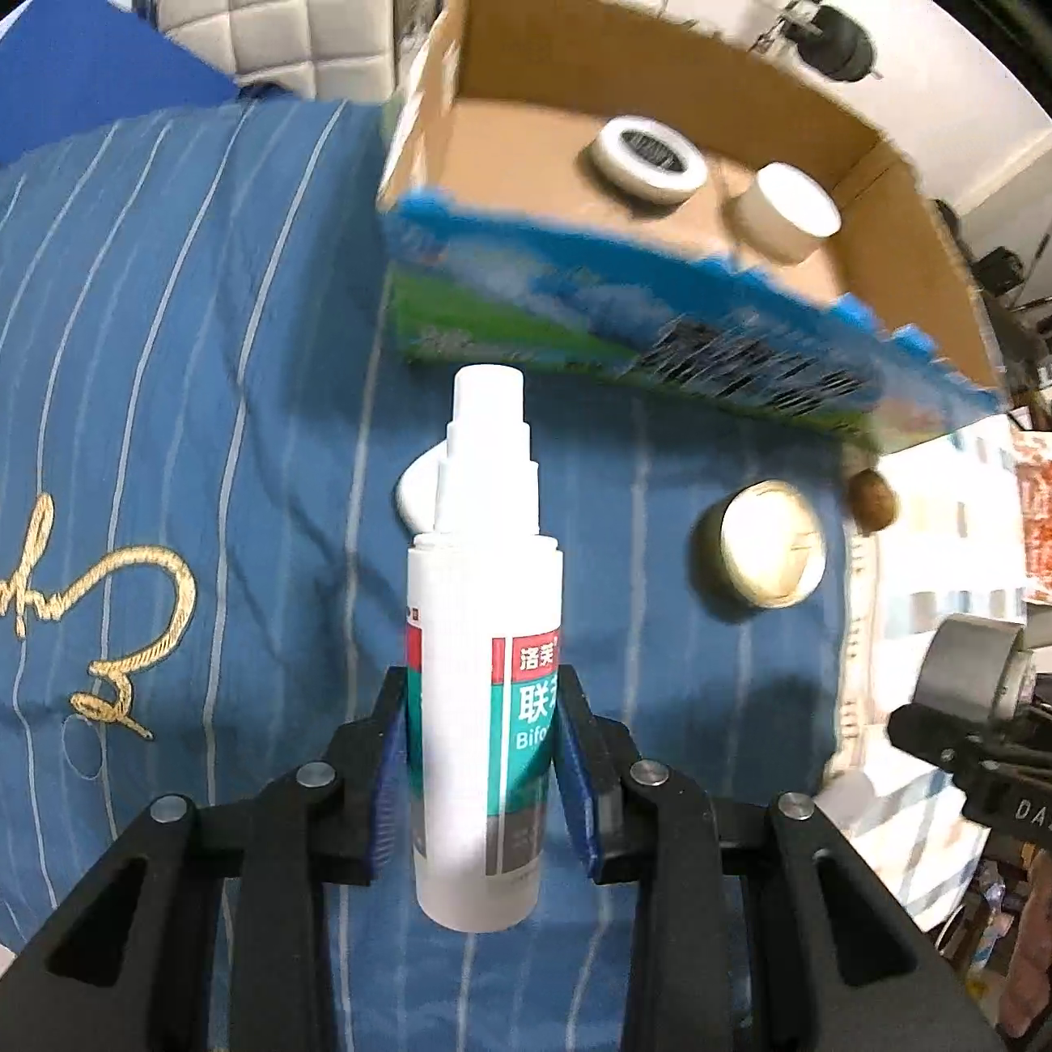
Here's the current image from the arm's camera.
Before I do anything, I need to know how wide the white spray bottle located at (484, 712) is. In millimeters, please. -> 30 mm
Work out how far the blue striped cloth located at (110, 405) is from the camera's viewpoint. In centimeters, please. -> 21.7 cm
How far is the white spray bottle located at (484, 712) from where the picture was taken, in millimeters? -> 93 mm
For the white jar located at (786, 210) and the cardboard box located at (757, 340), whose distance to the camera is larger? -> the white jar
